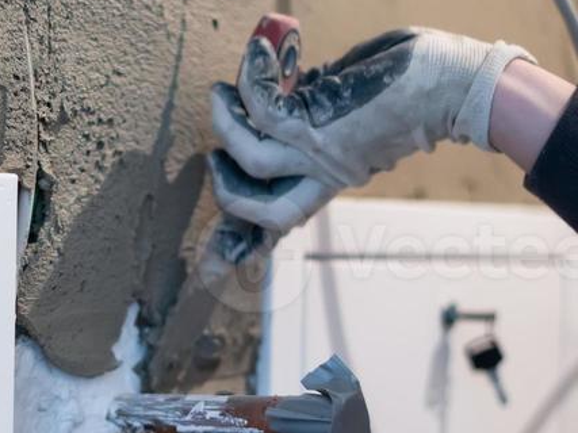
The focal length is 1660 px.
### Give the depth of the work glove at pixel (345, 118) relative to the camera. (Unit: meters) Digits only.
0.921

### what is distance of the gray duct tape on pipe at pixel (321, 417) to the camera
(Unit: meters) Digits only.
0.838

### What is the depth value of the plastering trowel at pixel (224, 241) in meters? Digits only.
0.997

